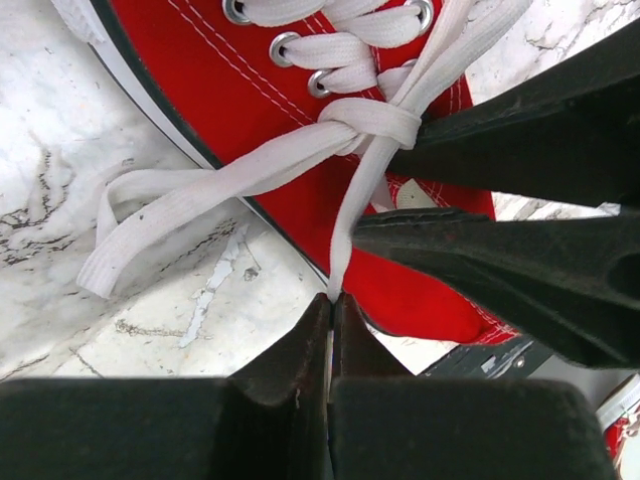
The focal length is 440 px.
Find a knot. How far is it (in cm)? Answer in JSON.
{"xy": [371, 116], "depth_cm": 11.6}
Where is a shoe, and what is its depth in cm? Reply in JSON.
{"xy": [262, 77], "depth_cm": 11.5}
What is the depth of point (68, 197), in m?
0.127
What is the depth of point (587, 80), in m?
0.093
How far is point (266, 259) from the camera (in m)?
0.179
